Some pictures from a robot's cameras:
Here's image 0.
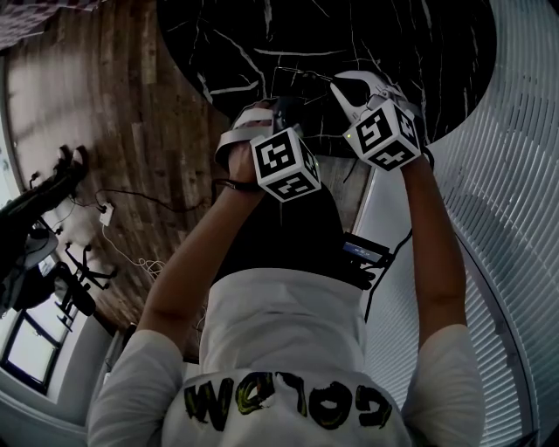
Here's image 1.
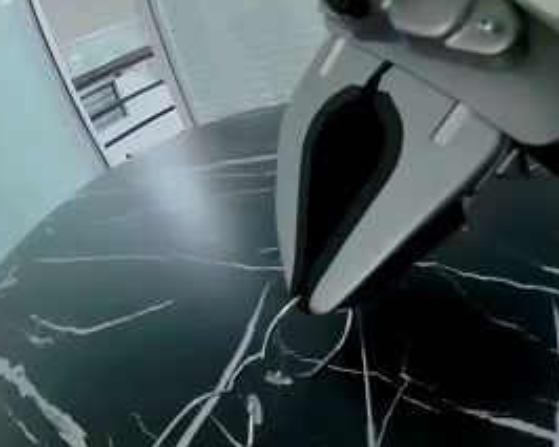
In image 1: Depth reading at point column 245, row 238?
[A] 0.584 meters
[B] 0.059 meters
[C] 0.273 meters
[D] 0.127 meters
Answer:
C
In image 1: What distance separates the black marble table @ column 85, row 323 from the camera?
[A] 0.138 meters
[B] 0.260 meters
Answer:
B
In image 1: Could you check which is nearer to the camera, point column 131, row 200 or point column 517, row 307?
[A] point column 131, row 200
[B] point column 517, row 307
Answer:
B
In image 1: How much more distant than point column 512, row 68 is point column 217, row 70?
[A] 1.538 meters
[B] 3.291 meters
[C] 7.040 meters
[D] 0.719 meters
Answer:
D
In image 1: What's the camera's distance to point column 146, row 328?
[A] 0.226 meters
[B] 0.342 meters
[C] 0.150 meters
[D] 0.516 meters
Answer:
A
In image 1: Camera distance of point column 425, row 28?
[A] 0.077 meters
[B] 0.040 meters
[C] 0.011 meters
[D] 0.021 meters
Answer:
A
